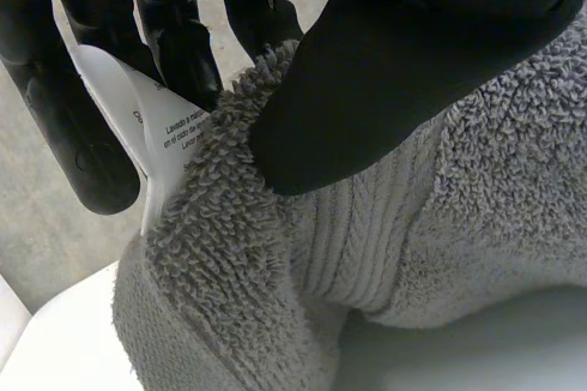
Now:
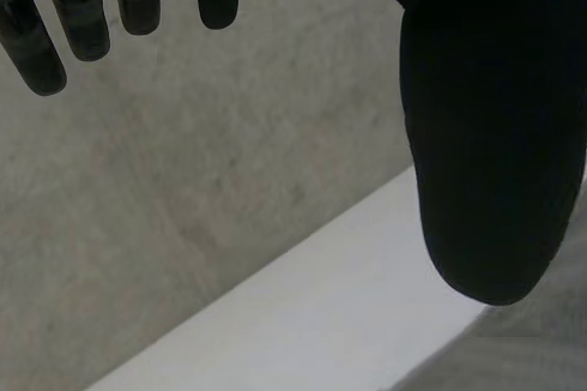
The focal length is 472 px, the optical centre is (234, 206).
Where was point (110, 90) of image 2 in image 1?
out of view
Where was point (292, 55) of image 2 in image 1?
out of view
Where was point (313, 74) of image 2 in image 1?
out of view
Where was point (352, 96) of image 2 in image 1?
out of view
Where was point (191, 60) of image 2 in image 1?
out of view
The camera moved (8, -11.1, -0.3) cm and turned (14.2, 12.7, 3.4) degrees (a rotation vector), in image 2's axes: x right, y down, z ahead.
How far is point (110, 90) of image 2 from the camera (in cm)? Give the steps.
In image 1: out of view, so can't triangulate
Depth ~ 65.7 cm
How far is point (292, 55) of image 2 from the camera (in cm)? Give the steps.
In image 1: out of view, so can't triangulate
Depth ~ 76.3 cm
